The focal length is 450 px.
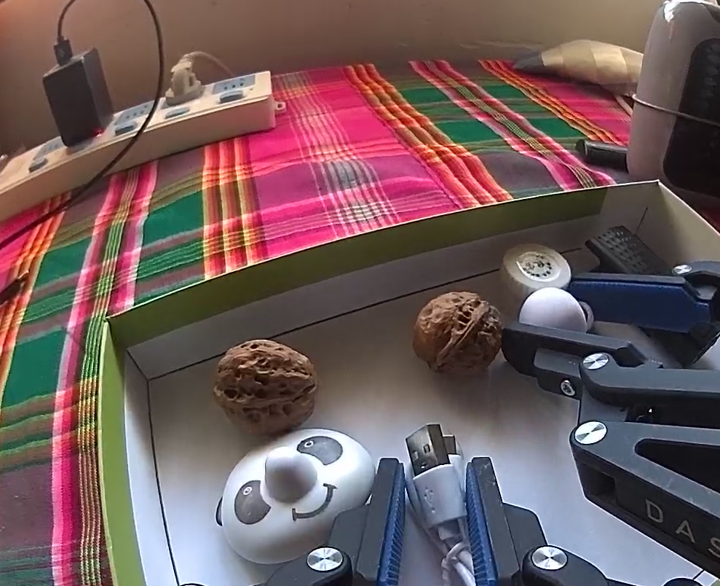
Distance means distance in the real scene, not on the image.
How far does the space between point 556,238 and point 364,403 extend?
10.7cm

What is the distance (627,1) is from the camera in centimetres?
42.7

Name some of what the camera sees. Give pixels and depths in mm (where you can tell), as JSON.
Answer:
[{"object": "white round cap", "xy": [533, 271], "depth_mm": 157}, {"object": "coiled white USB cable", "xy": [437, 501]}]

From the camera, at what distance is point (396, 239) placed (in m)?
0.157

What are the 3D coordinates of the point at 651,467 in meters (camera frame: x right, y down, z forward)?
(0.051, 0.030, 0.063)

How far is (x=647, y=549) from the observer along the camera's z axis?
0.098m

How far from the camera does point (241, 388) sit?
0.124 m

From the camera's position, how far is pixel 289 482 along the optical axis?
101mm

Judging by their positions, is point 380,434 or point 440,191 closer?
point 380,434

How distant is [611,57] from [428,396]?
407 mm

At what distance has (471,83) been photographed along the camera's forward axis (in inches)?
14.70

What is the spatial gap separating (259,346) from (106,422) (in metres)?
0.051

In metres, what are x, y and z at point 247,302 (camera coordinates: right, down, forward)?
(-0.039, 0.002, 0.153)

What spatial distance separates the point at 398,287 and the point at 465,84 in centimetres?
28.7

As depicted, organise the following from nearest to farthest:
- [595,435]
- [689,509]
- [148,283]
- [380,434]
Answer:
1. [689,509]
2. [595,435]
3. [380,434]
4. [148,283]

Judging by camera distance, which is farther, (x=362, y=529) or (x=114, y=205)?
(x=114, y=205)

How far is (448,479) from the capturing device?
0.106m

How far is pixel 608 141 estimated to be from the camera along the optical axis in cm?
29.1
